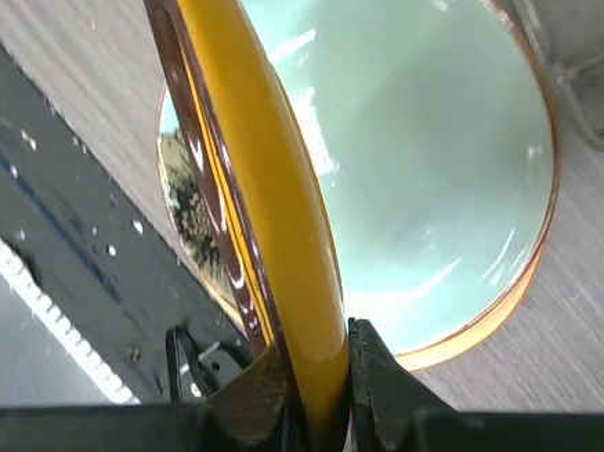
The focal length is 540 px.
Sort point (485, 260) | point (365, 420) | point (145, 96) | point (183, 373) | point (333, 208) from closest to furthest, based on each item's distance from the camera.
1. point (365, 420)
2. point (485, 260)
3. point (333, 208)
4. point (145, 96)
5. point (183, 373)

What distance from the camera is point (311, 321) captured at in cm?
8.9

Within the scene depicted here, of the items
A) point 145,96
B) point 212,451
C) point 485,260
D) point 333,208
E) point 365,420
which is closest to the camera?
point 212,451

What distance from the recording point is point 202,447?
1.56 inches

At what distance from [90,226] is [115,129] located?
6.9 cm

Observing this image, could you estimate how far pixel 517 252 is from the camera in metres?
0.244

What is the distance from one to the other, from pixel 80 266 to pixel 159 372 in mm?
90

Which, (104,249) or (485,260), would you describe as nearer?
(485,260)

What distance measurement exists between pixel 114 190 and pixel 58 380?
0.543 ft

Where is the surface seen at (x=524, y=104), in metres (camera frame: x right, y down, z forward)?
(0.094, -0.051, 0.226)

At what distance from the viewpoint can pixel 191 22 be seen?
0.082 m

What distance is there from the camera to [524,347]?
0.936ft

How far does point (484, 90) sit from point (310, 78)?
0.088 meters

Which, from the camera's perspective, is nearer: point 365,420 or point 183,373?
point 365,420

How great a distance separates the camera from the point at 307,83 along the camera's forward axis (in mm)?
279

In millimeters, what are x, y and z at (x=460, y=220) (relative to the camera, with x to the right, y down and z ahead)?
(78, -3, 262)

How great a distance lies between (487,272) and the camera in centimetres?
25.4

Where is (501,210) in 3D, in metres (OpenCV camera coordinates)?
(0.092, -0.007, 0.245)

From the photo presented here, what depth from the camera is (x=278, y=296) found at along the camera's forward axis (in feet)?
0.279

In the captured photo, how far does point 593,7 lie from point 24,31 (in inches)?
12.54

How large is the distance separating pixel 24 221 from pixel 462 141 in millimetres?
300

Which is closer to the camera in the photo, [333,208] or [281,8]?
[281,8]

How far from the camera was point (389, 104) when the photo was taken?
0.882ft
